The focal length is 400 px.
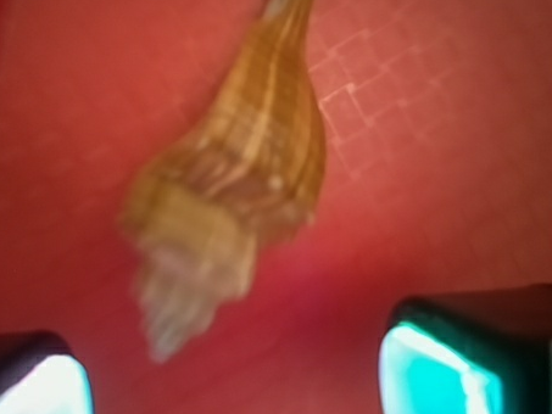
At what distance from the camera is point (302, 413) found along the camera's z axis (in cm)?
9.4

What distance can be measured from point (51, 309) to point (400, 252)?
80mm

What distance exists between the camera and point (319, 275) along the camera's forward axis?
0.092 meters

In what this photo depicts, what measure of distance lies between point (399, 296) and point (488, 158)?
0.125 feet

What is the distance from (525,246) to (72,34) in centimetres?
11.5

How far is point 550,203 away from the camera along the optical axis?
0.098 metres

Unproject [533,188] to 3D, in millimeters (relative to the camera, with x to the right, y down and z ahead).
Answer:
(61, -5, 98)

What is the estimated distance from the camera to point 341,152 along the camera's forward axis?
0.092 m

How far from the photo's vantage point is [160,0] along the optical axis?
85 mm

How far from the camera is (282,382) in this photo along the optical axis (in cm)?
9.3

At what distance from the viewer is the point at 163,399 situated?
0.293ft

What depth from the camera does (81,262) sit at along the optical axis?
0.280ft

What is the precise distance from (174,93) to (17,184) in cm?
4.0

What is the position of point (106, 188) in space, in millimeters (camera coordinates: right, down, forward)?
(-37, -4, 85)
